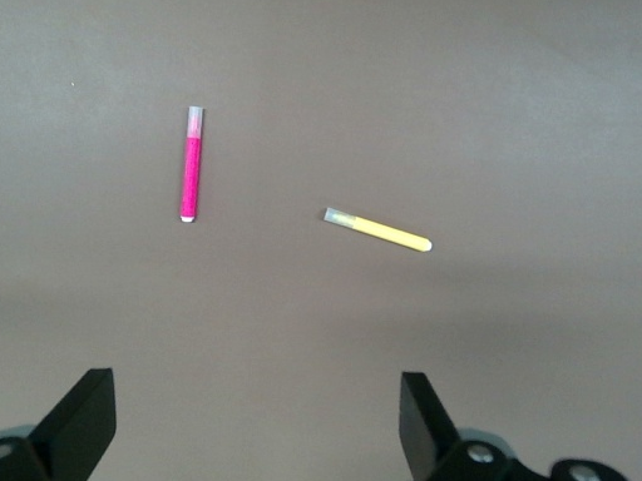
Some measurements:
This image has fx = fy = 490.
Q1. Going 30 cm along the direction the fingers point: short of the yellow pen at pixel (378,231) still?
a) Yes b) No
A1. a)

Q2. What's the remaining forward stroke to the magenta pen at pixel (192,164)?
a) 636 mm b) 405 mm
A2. b)

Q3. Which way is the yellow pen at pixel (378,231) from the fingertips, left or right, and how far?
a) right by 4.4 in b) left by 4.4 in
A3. a)

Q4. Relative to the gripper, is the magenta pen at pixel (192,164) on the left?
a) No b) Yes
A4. b)

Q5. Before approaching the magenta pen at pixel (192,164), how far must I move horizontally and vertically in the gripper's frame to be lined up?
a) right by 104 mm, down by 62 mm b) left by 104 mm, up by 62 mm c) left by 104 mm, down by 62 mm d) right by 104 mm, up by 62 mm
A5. b)

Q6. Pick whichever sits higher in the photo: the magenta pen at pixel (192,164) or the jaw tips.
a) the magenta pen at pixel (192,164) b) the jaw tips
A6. a)

